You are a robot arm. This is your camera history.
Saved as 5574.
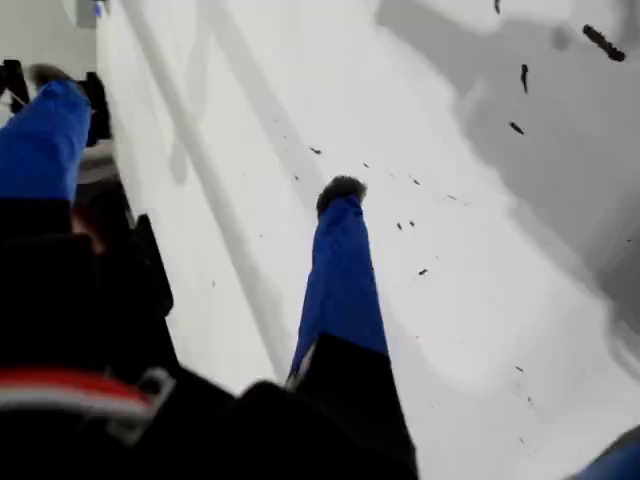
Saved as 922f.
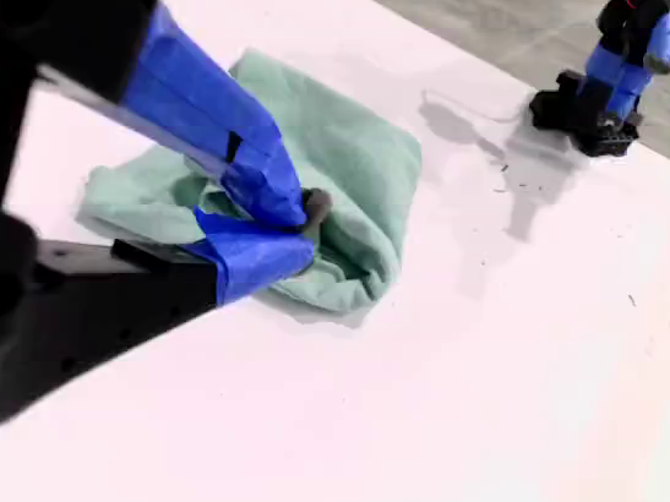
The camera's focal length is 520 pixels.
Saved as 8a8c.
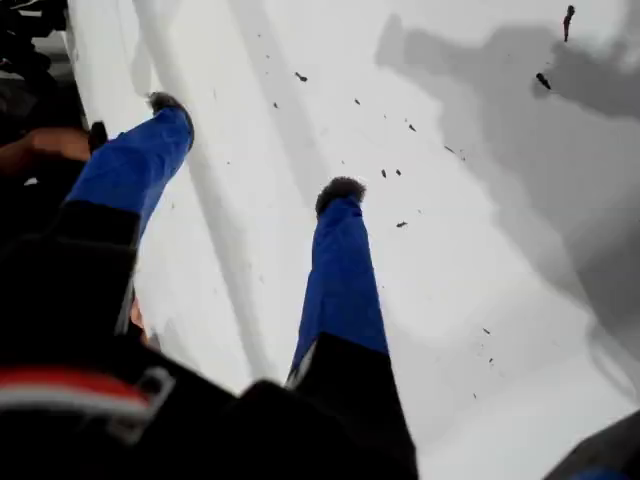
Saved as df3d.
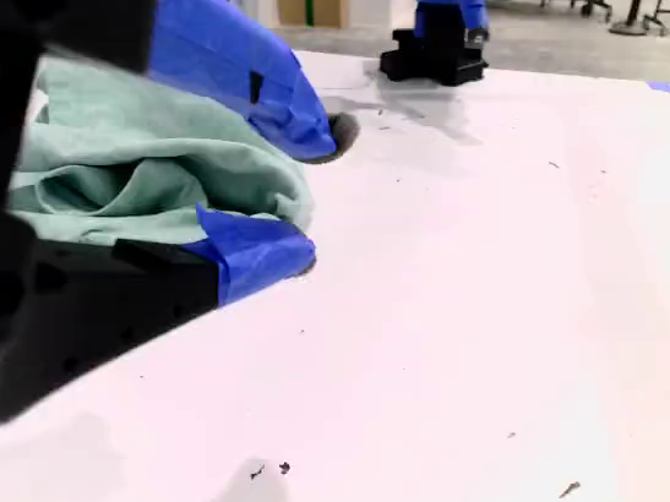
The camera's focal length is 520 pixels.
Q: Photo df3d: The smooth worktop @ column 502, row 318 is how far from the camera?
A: about 11.4 centimetres
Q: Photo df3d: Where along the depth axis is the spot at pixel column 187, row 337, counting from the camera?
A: about 11.4 centimetres
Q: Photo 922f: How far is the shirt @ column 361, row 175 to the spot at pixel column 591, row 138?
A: about 10.1 centimetres
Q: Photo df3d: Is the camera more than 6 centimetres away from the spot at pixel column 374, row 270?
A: yes
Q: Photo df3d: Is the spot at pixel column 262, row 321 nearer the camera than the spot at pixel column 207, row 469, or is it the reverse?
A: the spot at pixel column 207, row 469
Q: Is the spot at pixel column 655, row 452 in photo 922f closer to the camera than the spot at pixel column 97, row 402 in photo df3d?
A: no
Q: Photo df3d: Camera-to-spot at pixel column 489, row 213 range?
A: about 14.5 centimetres
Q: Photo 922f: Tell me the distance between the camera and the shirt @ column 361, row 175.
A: about 19.1 centimetres
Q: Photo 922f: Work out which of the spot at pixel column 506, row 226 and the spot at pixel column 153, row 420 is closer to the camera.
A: the spot at pixel column 153, row 420
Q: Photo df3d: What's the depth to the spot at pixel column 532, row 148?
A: about 17.2 centimetres
